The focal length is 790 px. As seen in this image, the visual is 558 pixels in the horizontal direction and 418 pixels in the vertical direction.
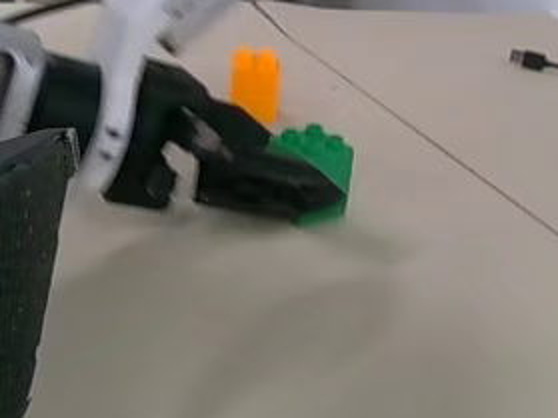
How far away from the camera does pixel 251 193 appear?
384 mm

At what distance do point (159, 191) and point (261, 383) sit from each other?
0.11 meters

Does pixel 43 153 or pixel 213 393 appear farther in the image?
pixel 213 393

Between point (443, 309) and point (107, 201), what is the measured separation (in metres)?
0.16

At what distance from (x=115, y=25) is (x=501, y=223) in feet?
0.75

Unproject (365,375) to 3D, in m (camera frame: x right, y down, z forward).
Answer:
(0.032, 0.060, 0.299)

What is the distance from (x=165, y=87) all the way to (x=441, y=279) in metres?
0.15

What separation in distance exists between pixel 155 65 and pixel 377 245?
137 millimetres

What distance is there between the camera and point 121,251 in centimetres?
35.3

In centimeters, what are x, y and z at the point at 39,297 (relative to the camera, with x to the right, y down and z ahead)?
(-2.7, 1.0, 9.3)

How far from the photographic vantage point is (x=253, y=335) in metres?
0.31

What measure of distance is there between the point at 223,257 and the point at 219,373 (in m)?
0.08

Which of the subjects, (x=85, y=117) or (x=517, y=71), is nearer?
(x=85, y=117)

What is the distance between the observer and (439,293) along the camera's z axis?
0.35 metres

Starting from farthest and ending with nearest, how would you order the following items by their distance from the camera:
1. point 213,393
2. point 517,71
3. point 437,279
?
1. point 517,71
2. point 437,279
3. point 213,393

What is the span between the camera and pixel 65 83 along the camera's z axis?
1.046 ft

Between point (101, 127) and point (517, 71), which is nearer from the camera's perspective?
point (101, 127)

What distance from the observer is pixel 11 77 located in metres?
0.31

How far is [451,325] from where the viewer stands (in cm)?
33.3

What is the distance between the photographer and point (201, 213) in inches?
15.51

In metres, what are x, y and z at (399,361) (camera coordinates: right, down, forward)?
(0.046, 0.057, 0.308)

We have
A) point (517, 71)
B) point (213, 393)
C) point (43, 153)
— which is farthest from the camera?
point (517, 71)

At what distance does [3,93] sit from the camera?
30.6 centimetres
